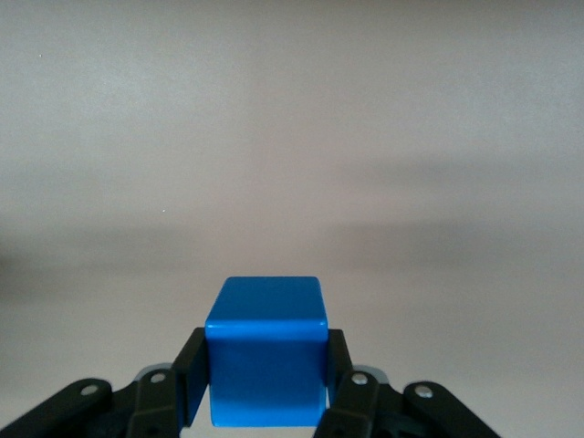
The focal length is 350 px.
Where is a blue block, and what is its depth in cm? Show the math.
Pixel: (267, 351)
Endpoints: (208, 351), (327, 351)
Apparent size = 327 − 208 = 119 px
Actual size ≈ 4.7 cm
Distance = focal length × actual size ÷ apparent size = 350 × 4.7 ÷ 119 = 13.8 cm
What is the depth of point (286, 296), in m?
0.162
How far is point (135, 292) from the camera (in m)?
0.465
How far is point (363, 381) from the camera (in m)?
0.113
